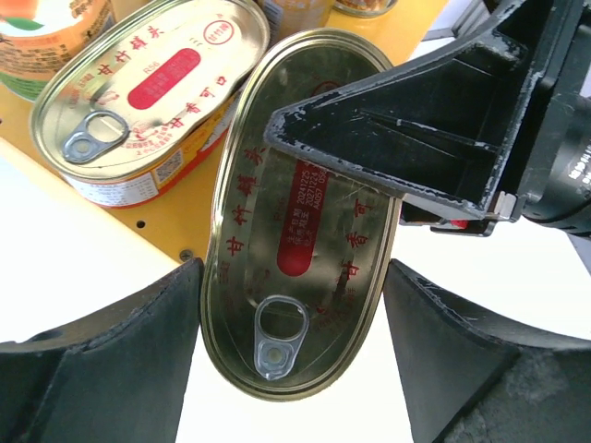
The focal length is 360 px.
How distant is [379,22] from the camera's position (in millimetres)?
293

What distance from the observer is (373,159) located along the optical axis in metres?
0.132

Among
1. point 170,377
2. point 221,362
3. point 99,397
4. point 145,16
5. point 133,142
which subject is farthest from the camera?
point 145,16

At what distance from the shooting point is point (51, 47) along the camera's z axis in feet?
0.574

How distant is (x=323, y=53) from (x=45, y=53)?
140 mm

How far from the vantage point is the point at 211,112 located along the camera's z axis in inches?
7.48

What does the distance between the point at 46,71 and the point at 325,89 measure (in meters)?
0.150

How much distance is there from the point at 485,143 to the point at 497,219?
31 mm

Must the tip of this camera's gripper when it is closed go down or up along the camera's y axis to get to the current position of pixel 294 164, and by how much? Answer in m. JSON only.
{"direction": "up", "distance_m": 0.041}

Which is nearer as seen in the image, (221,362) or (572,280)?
(221,362)

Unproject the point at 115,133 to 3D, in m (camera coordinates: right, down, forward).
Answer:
(-0.090, -0.044, 0.176)

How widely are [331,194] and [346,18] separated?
21.1cm

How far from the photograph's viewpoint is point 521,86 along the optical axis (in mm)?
124

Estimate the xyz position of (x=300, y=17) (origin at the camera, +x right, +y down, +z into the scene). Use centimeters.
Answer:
(0.1, -12.5, 21.6)

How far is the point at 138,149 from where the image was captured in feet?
0.577

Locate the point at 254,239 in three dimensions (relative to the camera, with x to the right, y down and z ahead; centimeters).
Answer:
(-1.7, 0.7, 13.9)

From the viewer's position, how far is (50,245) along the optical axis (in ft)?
1.661

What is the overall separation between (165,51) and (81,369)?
0.600ft

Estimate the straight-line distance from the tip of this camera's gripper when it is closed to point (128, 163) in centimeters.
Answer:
9.4

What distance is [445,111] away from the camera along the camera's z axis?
135 millimetres

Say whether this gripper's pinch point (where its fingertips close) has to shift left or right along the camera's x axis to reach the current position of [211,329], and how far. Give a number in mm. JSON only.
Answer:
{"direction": "left", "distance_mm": 30}

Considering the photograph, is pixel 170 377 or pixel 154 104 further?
pixel 154 104

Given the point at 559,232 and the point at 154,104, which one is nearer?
the point at 154,104

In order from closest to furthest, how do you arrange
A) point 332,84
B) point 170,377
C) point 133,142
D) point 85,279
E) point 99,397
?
point 99,397 → point 170,377 → point 332,84 → point 133,142 → point 85,279

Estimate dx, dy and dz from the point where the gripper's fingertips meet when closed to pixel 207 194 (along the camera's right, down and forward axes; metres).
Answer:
(-0.053, -0.035, 0.068)

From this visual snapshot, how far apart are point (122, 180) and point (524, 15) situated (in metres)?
0.180

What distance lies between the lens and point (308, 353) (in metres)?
0.137
